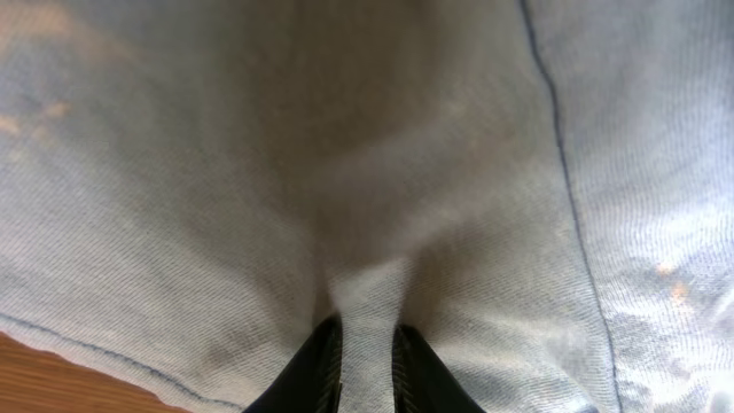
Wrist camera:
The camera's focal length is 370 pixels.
Question: Distance of pixel <392, 161> from the lens? Tell me briefly.
Answer: Its depth is about 6.9 centimeters.

Question: Could you work out the distance between pixel <392, 161> and pixel <92, 90>? Tell me briefly.
Answer: roughly 5.4 centimeters

Question: Find the distance between pixel <364, 73> and the camera. Tell me briefly.
Answer: Somewhere near 6.1 centimeters.

Question: pixel <92, 90> further than 4 centimeters from cam
Answer: Yes

Question: I'm wondering how far pixel <436, 41> is from pixel <364, 73>. Tell me briefly.
Answer: Straight line: 1.2 centimeters.

Question: Work out how far pixel <582, 102> is from the camera's viewpoint. Tell me briefly.
Answer: 6.1 centimeters.

Question: Find the real distance, not the image one, between pixel <582, 102> and pixel <596, 220>. Tell me briefly.
Answer: 2.5 centimeters or so.

